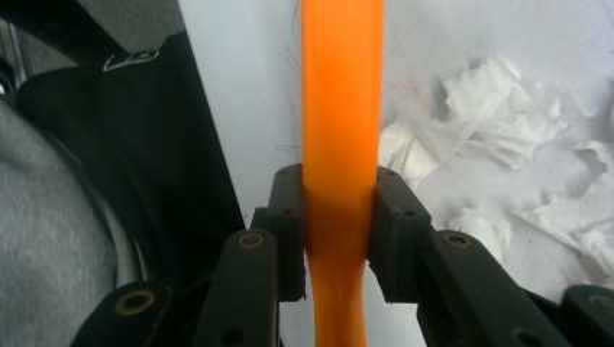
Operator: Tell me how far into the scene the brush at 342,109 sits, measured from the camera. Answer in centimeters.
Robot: 8.3 cm
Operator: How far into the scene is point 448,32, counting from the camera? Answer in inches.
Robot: 6.2 in
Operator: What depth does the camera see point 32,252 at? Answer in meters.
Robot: 0.204 m
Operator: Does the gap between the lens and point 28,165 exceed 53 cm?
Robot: no
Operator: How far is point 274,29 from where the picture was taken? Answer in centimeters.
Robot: 17.5 cm
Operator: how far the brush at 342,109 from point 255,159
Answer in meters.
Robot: 0.099 m
